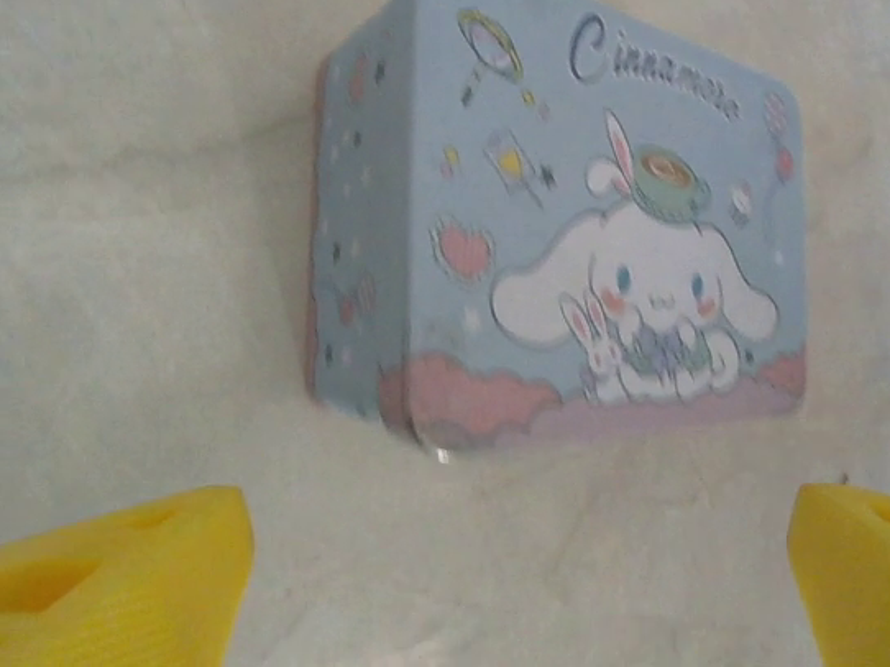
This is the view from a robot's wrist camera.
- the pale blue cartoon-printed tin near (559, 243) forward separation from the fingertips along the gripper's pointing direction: 3.8 inches.
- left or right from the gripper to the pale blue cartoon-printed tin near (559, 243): Right.
